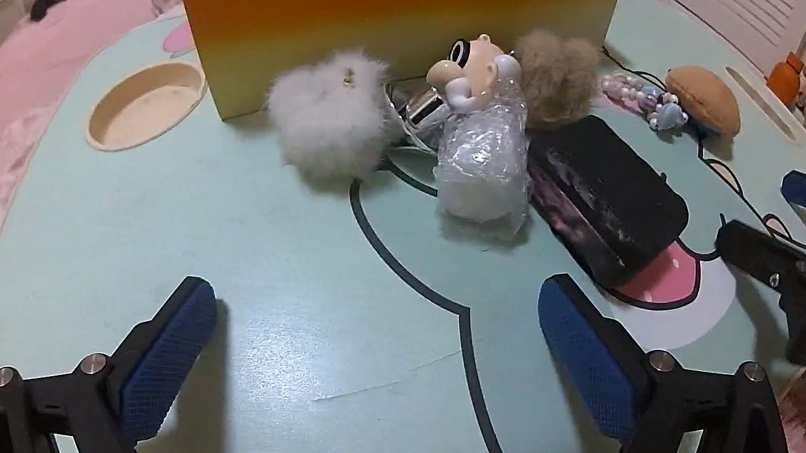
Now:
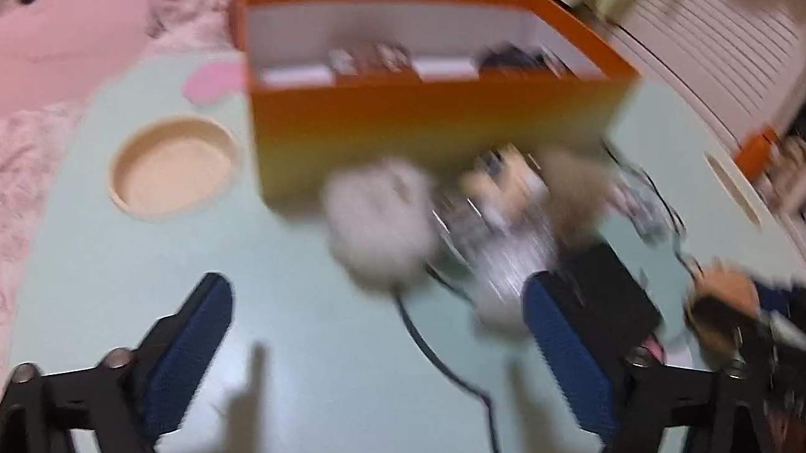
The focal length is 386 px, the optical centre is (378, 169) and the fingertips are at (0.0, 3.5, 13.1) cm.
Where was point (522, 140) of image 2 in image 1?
[499, 33]
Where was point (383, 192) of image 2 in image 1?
[330, 82]
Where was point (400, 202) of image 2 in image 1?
[347, 89]
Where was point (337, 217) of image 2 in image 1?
[281, 114]
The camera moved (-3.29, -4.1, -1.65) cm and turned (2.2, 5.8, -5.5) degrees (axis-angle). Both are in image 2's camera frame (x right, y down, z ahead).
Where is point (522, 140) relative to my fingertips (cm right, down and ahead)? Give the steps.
In image 1: (499, 33)
Lens distortion: too large to triangulate
Depth by eye ≈ 20.8 cm
Right of the camera ≈ 8.2 cm
Down from the camera ≈ -1.7 cm
Offset = (right, down, depth) − fingertips = (8.2, -1.7, 20.8) − (0.0, 3.5, 13.1) = (8.2, -5.2, 7.7) cm
Between the fingers? no
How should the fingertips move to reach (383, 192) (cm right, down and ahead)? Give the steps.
In image 1: (330, 82)
Lens distortion: small
With the camera's turn undone = (330, 82) rotated by (-2.2, -5.8, 5.5) degrees = (298, 90)
Parallax in y = 90 − 192 = -102 px
Pixels from centre = 90 − 169 = -79 px
Depth = (focal length × move down − pixels from centre × move ahead) ÷ parallax = (386 × (-4.1) − (-79) × (-1.65)) ÷ (-102) = (-1582.6 − 130.35) ÷ (-102) = -1712.95 ÷ (-102) = 16.8 cm
Right of the camera = (x − centre x) × depth ÷ focal length = (383 − 378) × 16.8 ÷ 386 = 0.2 cm
Down from the camera = (y − centre y) × depth ÷ focal length = (192 − 169) × 16.8 ÷ 386 = 1.0 cm
Offset = (right, down, depth) − fingertips = (0.2, 1.0, 16.8) − (0.0, 3.5, 13.1) = (0.2, -2.5, 3.7) cm
Between the fingers? no
